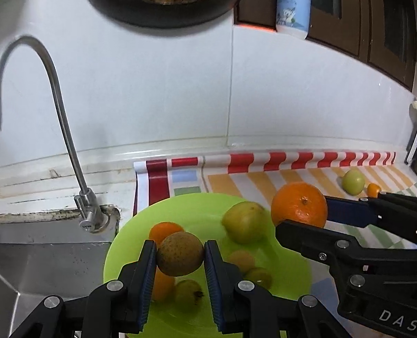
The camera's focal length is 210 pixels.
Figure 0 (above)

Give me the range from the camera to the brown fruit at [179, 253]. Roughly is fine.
10 centimetres.

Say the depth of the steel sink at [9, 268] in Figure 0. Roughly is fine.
Close to 18 centimetres.

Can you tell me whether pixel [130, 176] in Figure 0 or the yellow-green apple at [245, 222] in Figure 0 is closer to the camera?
The yellow-green apple at [245, 222] in Figure 0 is closer.

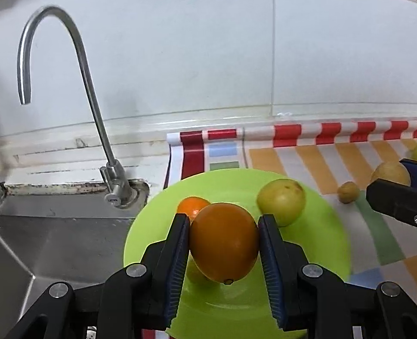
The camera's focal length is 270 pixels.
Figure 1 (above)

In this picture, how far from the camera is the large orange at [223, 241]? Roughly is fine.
The camera is 11 centimetres from the large orange at [223, 241].

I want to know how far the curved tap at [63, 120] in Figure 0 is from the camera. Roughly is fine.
The depth is 18 centimetres.

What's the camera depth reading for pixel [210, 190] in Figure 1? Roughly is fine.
About 31 centimetres from the camera.

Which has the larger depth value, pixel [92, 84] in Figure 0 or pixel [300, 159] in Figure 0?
The more distant is pixel [300, 159] in Figure 0.

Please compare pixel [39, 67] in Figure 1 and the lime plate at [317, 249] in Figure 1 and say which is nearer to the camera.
Closer: the lime plate at [317, 249] in Figure 1

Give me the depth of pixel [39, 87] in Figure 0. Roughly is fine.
The camera is 23 centimetres from pixel [39, 87] in Figure 0.

